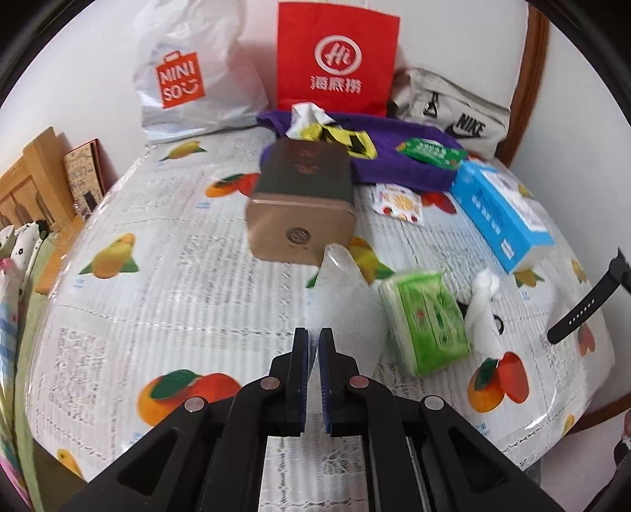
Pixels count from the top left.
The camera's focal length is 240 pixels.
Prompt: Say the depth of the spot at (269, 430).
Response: 65 millimeters

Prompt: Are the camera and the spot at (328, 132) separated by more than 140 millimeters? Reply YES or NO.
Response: YES

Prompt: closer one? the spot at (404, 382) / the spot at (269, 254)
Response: the spot at (404, 382)

